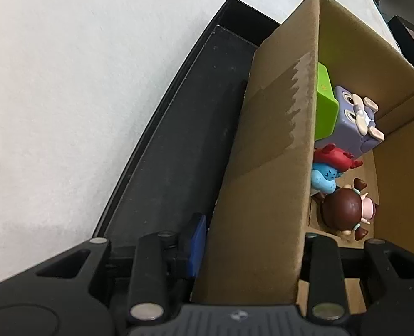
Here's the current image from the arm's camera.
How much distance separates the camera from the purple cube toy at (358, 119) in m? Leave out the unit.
0.216
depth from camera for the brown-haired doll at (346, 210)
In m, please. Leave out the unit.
0.193
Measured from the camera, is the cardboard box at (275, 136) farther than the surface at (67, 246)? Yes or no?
no
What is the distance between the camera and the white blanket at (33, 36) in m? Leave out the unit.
0.190
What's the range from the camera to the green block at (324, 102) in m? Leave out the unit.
0.190
